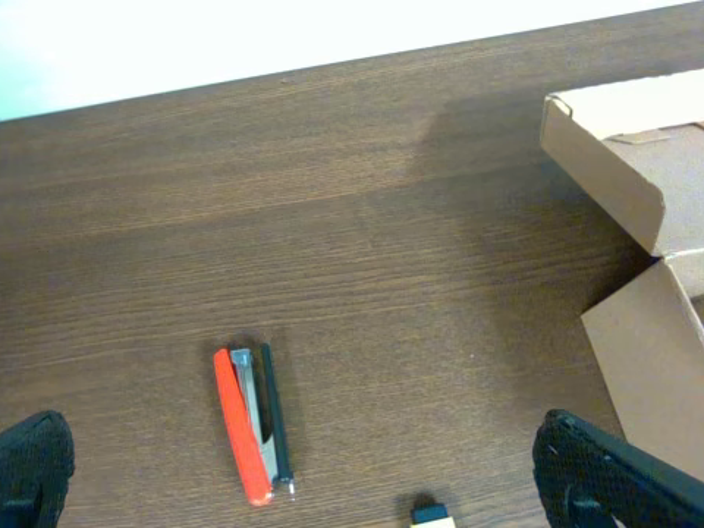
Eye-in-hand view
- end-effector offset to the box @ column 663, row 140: right: 26.0 centimeters; up: 0.3 centimeters; forward: 27.8 centimeters
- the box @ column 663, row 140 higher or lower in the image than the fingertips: higher
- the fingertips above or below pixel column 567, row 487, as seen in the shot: above
